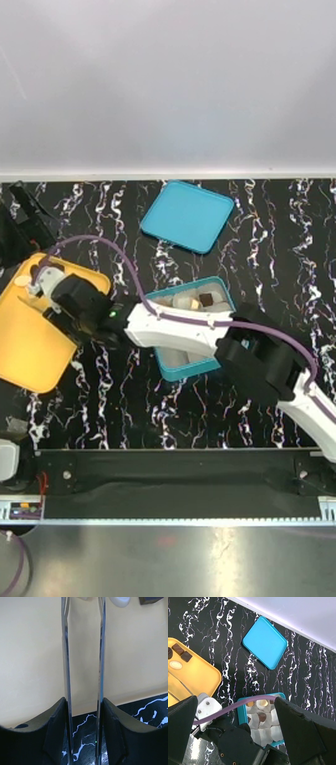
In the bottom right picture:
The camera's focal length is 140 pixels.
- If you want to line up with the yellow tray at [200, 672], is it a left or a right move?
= left
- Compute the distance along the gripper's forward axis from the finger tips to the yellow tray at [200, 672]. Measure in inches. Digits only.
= 9.3
